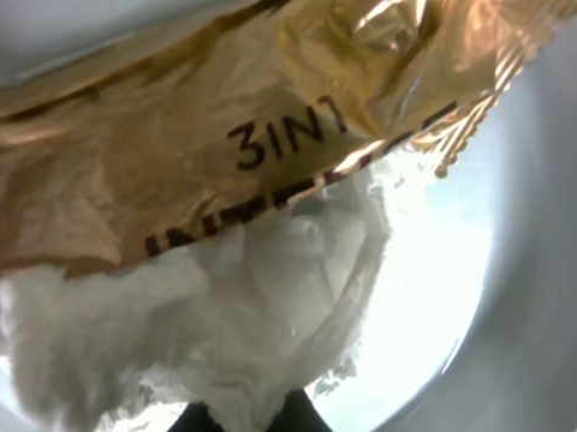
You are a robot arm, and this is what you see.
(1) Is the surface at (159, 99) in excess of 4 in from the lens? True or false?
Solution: false
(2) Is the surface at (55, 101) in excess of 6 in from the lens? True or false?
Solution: false
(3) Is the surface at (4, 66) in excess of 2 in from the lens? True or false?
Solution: true
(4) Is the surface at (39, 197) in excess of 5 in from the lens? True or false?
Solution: false
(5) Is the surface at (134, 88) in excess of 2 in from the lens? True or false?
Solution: true
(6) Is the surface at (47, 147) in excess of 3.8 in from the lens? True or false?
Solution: false
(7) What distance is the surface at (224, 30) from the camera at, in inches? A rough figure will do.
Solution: 3
